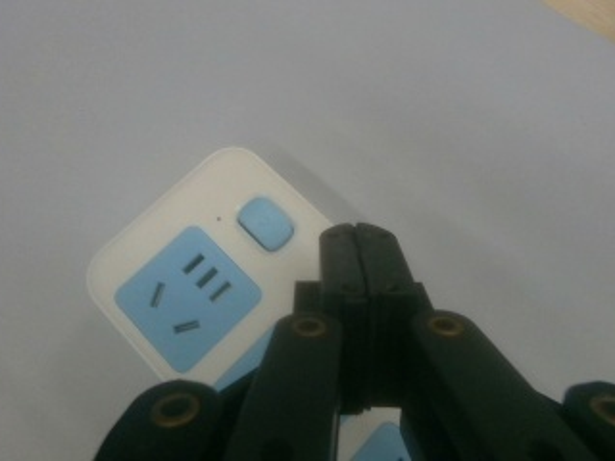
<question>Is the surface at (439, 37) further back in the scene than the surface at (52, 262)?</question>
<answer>Yes</answer>
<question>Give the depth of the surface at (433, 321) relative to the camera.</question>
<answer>74 millimetres</answer>
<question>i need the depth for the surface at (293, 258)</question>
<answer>133 millimetres</answer>
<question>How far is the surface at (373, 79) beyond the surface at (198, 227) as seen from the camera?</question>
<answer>52 millimetres</answer>
